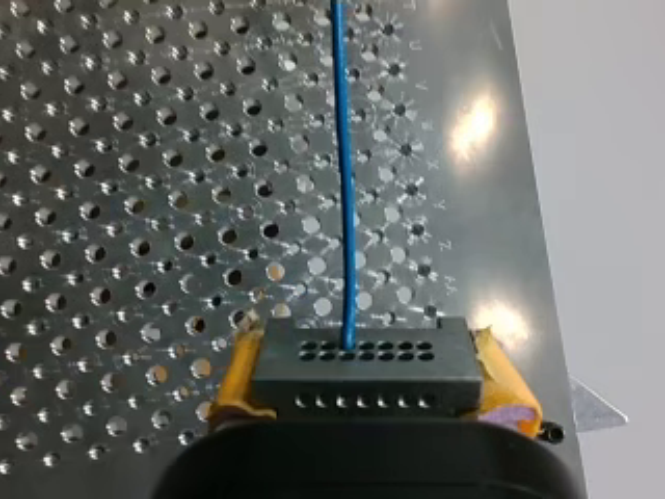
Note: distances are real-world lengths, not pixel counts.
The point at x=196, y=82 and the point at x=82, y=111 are 0.05 meters apart.
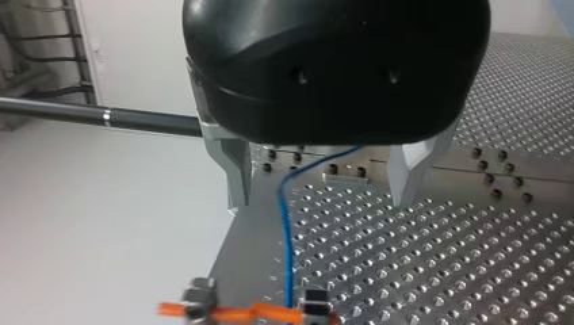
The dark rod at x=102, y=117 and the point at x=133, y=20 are 1.20 meters apart.
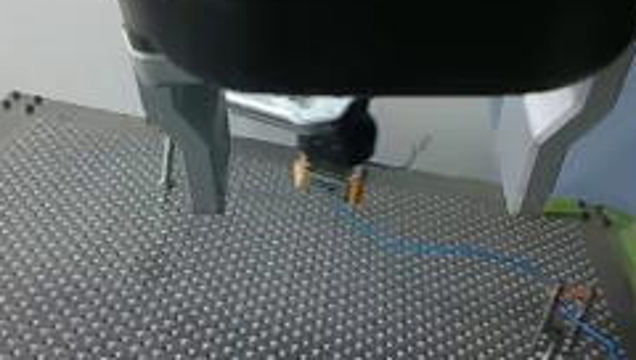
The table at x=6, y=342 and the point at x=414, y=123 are 0.96 meters apart.
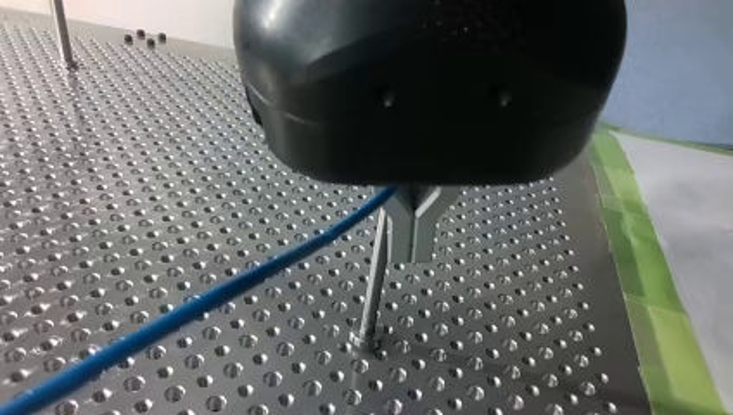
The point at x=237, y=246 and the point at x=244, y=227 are 0.03 meters apart.
